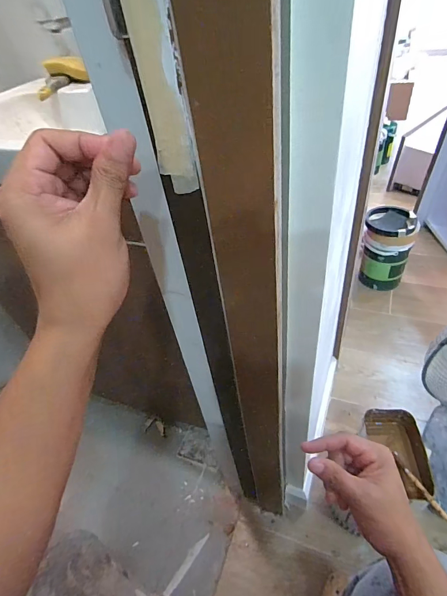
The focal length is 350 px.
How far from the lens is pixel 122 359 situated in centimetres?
112.9

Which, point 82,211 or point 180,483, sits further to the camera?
point 180,483

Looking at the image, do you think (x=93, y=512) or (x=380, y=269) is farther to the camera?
(x=380, y=269)

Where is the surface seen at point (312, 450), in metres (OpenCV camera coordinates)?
(0.099, 0.171, 0.379)

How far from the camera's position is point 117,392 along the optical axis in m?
1.120

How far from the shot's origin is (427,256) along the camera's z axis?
1420mm

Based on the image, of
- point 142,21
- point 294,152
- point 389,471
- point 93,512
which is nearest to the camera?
point 142,21

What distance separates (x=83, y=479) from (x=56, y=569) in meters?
0.631

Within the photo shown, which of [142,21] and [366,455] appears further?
[366,455]

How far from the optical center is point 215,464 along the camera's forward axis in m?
1.001

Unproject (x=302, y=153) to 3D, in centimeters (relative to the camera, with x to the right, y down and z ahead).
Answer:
(6.3, -11.4, 27.4)

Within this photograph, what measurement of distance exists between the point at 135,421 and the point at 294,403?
727 millimetres

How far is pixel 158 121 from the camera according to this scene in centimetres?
26.2

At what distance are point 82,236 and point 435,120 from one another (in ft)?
6.232

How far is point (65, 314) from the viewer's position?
23.2 centimetres

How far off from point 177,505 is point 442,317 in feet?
3.578

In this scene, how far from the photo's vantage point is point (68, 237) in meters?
0.218

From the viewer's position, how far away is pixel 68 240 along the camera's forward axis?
8.57 inches

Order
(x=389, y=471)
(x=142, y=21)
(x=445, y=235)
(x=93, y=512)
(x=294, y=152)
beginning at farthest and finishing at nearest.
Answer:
(x=445, y=235)
(x=93, y=512)
(x=389, y=471)
(x=294, y=152)
(x=142, y=21)

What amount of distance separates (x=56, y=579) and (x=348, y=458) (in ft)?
1.298

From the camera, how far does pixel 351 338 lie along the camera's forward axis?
120.7 centimetres

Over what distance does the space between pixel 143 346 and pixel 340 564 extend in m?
0.782

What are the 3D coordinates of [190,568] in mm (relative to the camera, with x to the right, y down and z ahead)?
(-79, 663, 835)
